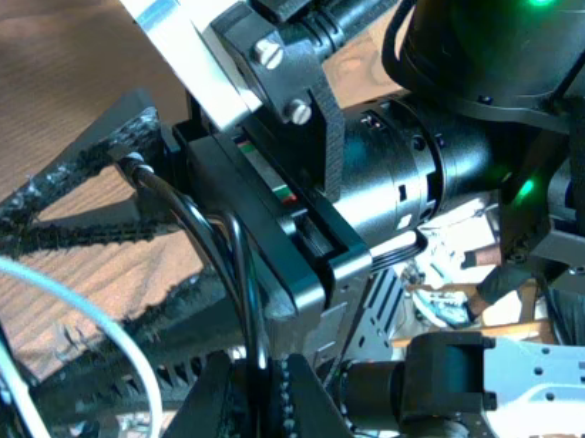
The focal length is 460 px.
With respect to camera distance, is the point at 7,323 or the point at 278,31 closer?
the point at 278,31

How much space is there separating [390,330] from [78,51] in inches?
17.89

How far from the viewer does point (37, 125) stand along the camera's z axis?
1.040ft

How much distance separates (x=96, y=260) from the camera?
32.6cm

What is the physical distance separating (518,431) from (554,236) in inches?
10.33

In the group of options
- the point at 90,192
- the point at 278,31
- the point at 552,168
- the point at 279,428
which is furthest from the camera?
the point at 90,192

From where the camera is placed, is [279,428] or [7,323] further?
[7,323]

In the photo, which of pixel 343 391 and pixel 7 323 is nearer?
pixel 7 323

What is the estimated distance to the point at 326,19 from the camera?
4.32 inches

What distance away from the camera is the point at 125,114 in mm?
160

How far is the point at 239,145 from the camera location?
0.497 ft

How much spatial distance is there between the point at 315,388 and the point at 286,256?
54mm

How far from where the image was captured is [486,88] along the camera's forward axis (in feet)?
0.495

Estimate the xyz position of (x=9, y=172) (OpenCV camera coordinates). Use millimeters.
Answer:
(-189, -31, 294)

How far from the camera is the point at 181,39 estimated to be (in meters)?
0.097

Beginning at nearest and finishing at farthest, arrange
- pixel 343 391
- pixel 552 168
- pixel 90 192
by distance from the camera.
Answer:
pixel 552 168, pixel 90 192, pixel 343 391

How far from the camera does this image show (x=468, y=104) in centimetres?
15.6

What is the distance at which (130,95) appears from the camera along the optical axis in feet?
0.532

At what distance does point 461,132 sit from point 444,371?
26.3 cm

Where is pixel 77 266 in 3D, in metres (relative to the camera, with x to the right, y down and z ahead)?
(-0.151, 0.033, 0.315)

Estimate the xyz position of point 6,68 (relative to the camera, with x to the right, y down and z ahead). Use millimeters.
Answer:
(-202, -106, 310)

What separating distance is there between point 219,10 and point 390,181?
0.085 meters

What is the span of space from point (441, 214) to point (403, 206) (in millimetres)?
24
